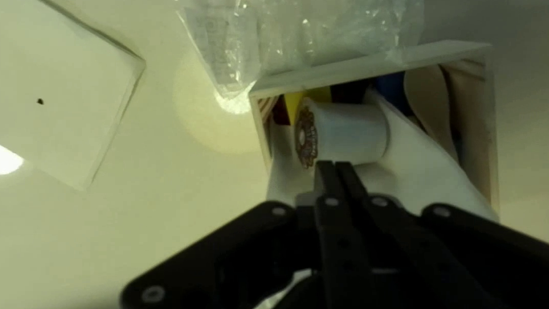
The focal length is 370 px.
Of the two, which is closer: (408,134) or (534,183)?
(408,134)

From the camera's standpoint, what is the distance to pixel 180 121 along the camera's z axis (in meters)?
0.283

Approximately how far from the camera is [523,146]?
27.7 centimetres

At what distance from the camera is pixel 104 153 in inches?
11.62

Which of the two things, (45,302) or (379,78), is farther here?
(45,302)

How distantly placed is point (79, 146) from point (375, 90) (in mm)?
229

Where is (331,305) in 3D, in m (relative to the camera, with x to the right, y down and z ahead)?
(0.011, 0.030, 0.075)

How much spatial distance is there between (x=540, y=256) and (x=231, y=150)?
0.216m

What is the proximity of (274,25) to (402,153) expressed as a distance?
11.8 cm

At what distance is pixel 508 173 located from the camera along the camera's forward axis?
285 millimetres

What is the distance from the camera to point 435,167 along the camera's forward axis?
186 millimetres

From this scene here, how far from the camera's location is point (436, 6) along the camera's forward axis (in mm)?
246

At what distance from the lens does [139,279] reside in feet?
0.296

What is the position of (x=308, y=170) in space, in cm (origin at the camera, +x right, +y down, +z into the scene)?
(2.0, 1.0, 22.5)

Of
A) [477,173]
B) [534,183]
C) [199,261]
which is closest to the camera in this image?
[199,261]

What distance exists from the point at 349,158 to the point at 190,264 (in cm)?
13.1

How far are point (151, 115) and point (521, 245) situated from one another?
0.806 feet

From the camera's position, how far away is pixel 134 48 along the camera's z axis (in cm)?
26.6

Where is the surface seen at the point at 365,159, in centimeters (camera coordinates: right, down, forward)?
(5.1, 0.3, 21.2)

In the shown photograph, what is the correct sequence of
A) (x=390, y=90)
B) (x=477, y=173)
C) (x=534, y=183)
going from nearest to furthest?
(x=477, y=173) → (x=390, y=90) → (x=534, y=183)

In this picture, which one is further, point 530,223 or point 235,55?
point 530,223

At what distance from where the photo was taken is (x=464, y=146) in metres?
0.246

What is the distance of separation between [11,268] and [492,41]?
437 mm
